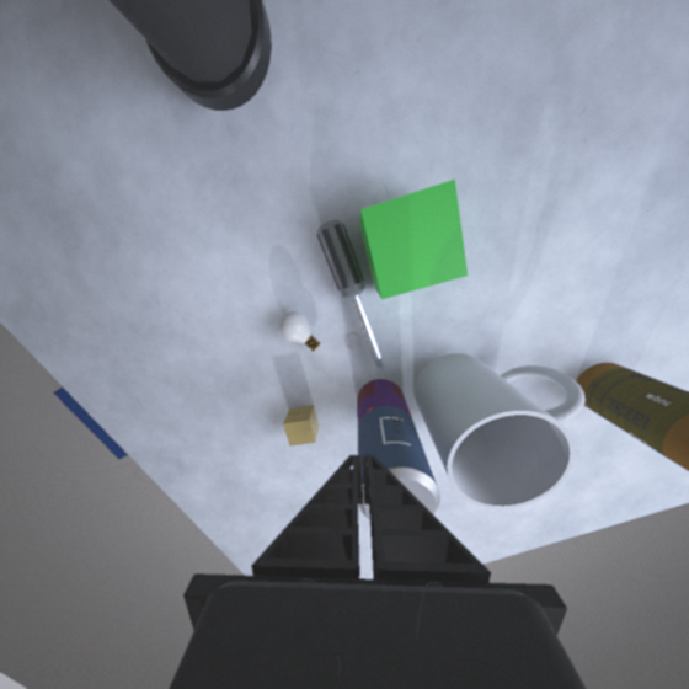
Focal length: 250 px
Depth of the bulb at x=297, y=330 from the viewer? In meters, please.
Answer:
Seen from the camera, the bulb at x=297, y=330 lies at a depth of 0.236 meters.
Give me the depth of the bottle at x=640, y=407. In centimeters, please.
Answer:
The bottle at x=640, y=407 sits 21.2 centimeters from the camera.
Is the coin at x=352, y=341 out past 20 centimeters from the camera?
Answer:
yes
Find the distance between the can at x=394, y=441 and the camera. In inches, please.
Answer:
Relative to the camera, the can at x=394, y=441 sits at a depth of 7.1 inches.
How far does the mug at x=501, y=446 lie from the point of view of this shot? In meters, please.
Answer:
In this image, the depth of the mug at x=501, y=446 is roughly 0.235 meters.
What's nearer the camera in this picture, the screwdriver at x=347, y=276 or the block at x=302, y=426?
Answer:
Looking at the screwdriver at x=347, y=276 and the block at x=302, y=426, the camera sits closer to the screwdriver.
